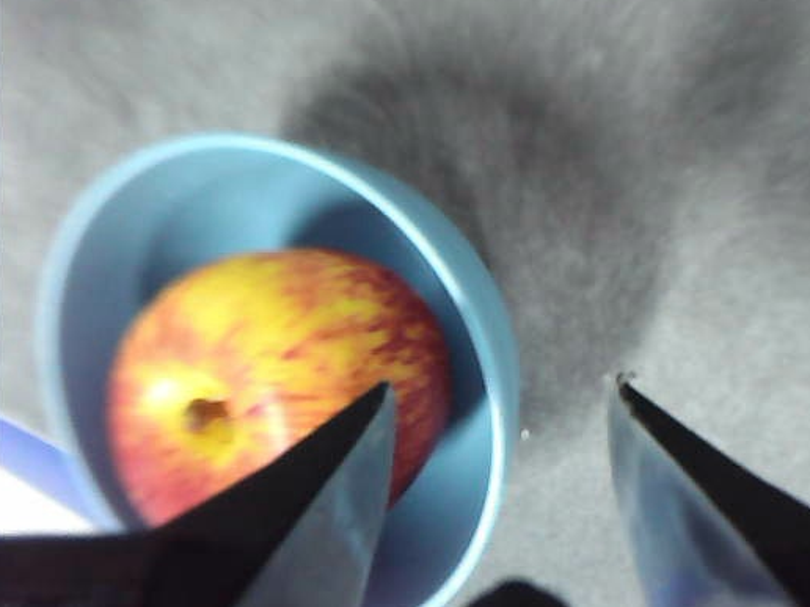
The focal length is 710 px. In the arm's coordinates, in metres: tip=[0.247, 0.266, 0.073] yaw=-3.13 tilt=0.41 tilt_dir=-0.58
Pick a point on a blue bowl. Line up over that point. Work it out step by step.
Blue bowl: pixel (481, 301)
Where the gripper would land: (516, 389)
Gap right in the image ≈ -0.012 m
Gap up in the image ≈ 0.014 m
Image right, in the arm's axes = (cos(yaw), sin(yaw)) = (cos(-3.13), sin(-3.13)) = (-1.000, -0.012)
Image up, in the arm's axes = (-sin(yaw), cos(yaw)) = (0.012, -1.000)
Move = gap right × image right + gap up × image up = -0.012 × (-1.000, -0.012) + 0.014 × (0.012, -1.000) = (0.012, -0.014) m
Target = tip + move = (0.247, 0.266) + (0.012, -0.014) = (0.259, 0.252) m
Distance to move = √(0.012² + (-0.014)²) = 0.018 m
Lined up to begin with (within 0.02 m)? 0.018 < 0.02, so yes
